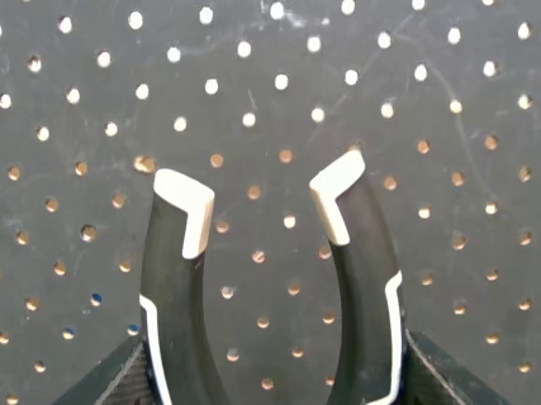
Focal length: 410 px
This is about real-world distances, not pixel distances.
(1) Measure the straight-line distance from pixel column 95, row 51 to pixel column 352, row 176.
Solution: 0.119 m.
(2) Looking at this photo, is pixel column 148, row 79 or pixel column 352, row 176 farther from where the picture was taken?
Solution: Pixel column 148, row 79.
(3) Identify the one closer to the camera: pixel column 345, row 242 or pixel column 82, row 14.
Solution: Pixel column 345, row 242.
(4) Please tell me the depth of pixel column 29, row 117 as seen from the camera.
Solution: 0.154 m.
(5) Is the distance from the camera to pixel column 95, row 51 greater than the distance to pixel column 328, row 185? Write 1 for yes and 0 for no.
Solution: 1
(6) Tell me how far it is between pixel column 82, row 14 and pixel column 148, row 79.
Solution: 0.034 m.
